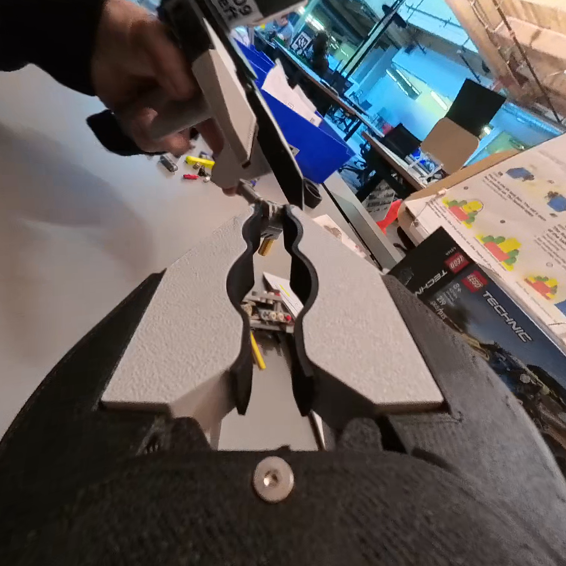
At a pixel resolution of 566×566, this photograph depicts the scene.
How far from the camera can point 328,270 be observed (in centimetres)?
9.7

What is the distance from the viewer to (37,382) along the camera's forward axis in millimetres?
171

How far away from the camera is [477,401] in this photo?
69 mm

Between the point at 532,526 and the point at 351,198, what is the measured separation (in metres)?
0.886

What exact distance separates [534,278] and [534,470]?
19.41 inches

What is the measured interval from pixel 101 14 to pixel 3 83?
169 mm

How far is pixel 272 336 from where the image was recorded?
0.308m

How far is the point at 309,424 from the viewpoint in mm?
273

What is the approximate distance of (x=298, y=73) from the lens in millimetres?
3311

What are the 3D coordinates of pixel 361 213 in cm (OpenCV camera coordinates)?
(19.3, -17.8, 83.8)

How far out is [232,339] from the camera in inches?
3.05

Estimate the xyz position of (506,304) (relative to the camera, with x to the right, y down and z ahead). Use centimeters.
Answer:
(22.1, 1.8, 35.5)

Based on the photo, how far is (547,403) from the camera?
1.049 ft

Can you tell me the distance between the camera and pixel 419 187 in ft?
6.322

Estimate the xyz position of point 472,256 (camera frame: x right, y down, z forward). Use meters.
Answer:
(0.271, -0.043, 0.502)

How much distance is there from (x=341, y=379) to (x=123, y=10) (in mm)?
251
